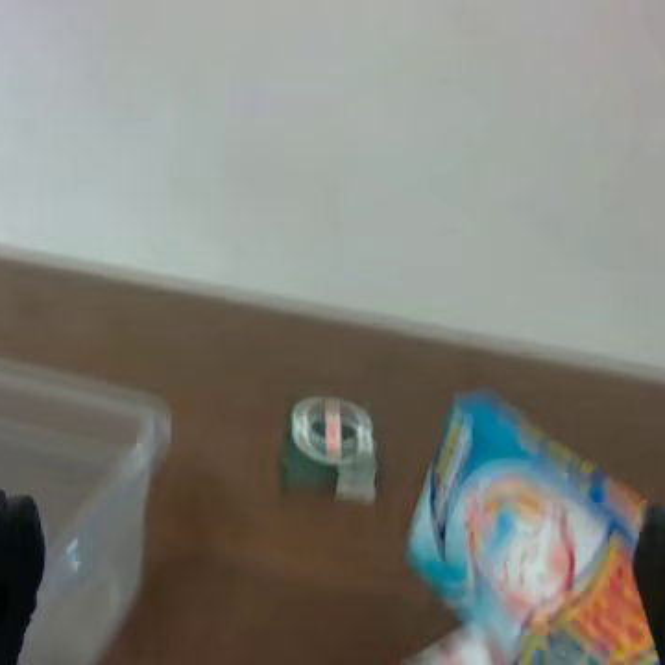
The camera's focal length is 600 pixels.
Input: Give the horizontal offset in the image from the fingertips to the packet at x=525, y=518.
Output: 8.7 cm right
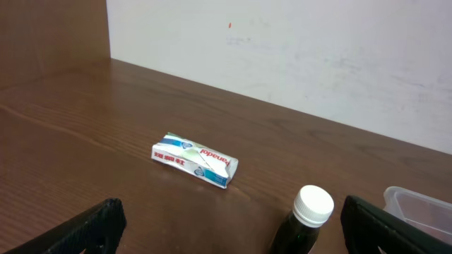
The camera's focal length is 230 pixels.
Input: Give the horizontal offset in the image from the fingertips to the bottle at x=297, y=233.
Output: 5.9 cm right
